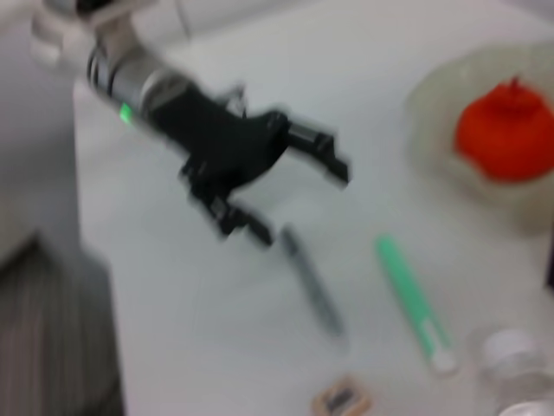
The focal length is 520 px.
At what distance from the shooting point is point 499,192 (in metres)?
0.445

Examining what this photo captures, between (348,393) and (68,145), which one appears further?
(68,145)

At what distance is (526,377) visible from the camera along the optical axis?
13.02 inches

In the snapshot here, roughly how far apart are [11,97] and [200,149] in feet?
1.873

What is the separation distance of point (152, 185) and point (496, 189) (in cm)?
35.4

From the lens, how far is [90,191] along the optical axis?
1.976 feet

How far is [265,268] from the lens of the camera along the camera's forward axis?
44.9 cm

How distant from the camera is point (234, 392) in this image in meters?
0.367

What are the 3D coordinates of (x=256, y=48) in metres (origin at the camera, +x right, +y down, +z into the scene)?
(-0.040, -0.250, 0.815)

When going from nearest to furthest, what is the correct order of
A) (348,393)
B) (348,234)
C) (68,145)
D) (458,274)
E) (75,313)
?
(348,393), (458,274), (348,234), (68,145), (75,313)

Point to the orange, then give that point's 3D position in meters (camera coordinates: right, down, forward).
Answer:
(510,130), at (0.187, -0.065, 0.435)

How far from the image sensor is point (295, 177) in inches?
21.21

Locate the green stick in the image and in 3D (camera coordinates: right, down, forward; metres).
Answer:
[415, 303], at (0.098, 0.069, 0.386)

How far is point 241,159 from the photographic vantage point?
1.271 feet

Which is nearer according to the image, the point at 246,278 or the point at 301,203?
the point at 246,278

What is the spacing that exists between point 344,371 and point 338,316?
0.045m

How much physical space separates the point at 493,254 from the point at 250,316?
0.194 m

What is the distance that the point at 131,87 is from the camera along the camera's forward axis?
408mm

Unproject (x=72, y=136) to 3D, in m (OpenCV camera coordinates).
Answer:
(-0.351, -0.122, 0.882)
